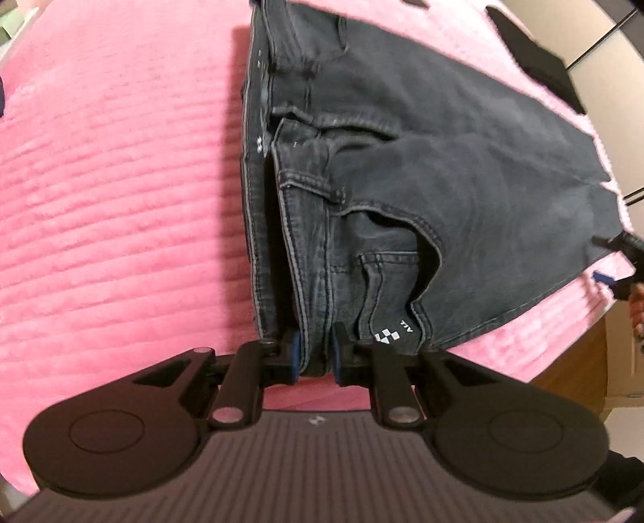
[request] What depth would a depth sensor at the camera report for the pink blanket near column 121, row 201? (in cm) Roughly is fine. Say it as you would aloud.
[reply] twenty centimetres
